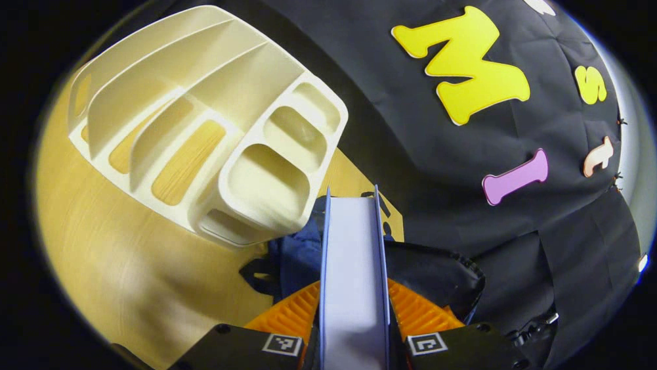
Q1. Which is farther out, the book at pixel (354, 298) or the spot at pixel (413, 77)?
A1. the spot at pixel (413, 77)

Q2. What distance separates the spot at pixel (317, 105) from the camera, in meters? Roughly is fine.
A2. about 0.28 meters

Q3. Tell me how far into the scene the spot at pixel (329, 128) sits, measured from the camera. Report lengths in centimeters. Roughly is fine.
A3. about 28 centimeters

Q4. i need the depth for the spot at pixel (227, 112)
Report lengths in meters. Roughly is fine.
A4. about 0.32 meters

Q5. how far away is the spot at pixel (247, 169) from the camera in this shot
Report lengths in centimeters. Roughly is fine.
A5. about 21 centimeters

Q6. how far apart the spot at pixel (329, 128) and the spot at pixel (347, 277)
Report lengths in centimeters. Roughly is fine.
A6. about 23 centimeters

